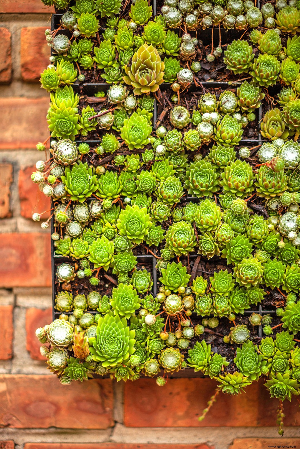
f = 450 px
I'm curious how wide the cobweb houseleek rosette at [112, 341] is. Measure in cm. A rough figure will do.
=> 5 cm
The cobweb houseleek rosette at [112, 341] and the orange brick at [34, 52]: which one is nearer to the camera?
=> The cobweb houseleek rosette
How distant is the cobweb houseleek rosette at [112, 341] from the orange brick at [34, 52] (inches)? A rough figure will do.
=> 13 in
